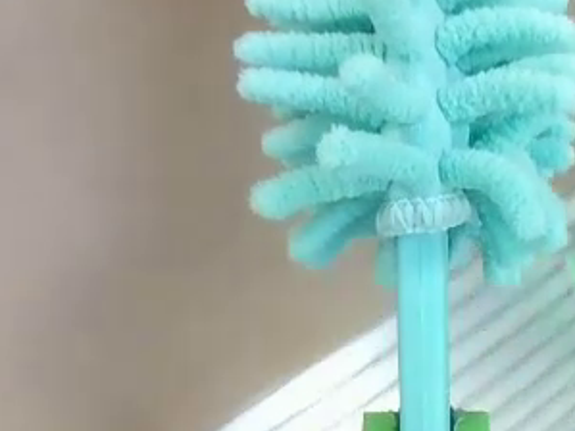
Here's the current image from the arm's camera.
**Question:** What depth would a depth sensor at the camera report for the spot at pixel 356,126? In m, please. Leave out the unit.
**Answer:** 0.119

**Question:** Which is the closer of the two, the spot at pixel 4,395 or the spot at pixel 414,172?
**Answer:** spot at pixel 414,172

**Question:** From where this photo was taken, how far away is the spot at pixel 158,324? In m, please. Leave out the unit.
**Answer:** 0.437

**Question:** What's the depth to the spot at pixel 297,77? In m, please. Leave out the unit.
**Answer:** 0.117

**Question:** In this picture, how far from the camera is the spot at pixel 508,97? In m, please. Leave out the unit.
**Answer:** 0.115

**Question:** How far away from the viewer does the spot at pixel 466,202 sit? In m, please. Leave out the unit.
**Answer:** 0.120

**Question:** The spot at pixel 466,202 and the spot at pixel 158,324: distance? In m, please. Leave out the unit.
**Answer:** 0.344

